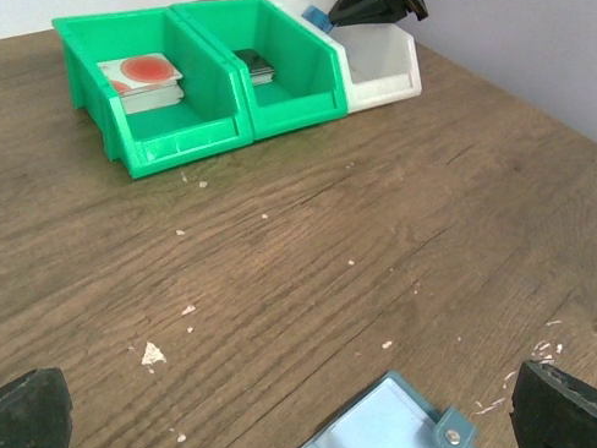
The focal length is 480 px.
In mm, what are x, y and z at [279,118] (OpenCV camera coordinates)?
(-19, -103, 466)

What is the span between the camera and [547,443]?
8.5 cm

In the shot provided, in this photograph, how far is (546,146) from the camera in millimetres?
605

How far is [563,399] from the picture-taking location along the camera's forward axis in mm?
79

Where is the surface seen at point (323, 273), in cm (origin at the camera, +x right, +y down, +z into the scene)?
(2.0, 4.0, 39.4)

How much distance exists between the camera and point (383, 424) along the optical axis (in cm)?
30.1

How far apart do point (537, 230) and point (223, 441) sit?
370 mm

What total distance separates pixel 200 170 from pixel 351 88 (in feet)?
0.617

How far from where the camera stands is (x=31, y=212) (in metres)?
0.378

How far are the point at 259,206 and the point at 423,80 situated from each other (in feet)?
1.189

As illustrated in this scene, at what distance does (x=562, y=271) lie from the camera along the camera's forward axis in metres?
0.451

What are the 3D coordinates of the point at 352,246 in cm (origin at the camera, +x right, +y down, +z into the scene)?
(4.7, 2.0, 42.2)

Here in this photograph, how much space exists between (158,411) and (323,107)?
333mm

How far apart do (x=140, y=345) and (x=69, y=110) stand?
0.280 meters

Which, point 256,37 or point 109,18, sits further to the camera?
point 256,37

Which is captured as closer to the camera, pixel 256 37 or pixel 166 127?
pixel 166 127

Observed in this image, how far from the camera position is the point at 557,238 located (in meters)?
0.483

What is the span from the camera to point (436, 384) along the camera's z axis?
343 millimetres

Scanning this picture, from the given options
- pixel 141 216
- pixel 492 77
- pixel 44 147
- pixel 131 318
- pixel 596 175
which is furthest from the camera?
pixel 492 77

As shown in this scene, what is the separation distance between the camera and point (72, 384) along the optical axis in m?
0.293

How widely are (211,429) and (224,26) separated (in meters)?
0.439

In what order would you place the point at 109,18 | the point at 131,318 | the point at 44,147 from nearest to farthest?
1. the point at 131,318
2. the point at 44,147
3. the point at 109,18

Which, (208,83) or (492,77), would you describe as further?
(492,77)
